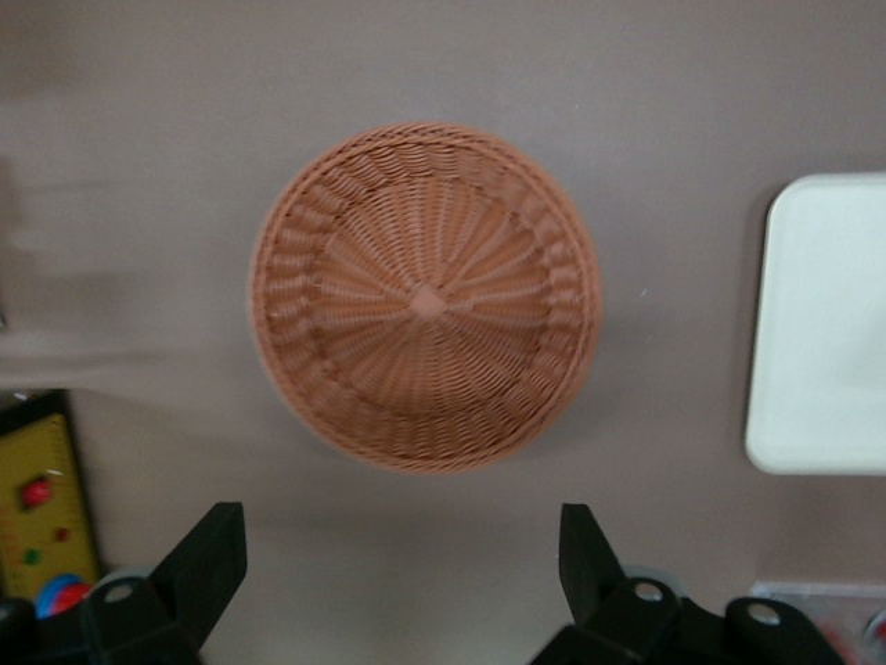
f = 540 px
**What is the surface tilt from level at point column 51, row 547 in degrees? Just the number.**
90

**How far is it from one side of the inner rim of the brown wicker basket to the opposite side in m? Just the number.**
0.27

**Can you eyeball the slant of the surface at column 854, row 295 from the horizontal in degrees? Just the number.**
1

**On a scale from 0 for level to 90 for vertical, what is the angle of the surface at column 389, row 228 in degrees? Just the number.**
1

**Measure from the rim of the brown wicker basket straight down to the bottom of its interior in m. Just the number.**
0.05

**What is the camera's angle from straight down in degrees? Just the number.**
12

